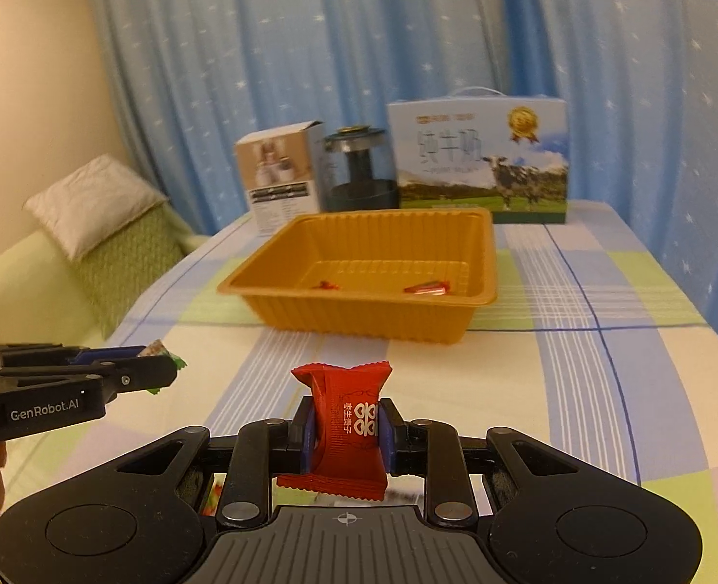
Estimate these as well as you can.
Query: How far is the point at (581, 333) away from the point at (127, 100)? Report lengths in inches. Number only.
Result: 65.9
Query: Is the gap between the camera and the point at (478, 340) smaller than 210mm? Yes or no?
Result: no
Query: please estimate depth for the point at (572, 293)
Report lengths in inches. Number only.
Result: 14.3
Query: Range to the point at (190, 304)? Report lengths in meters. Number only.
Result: 0.485
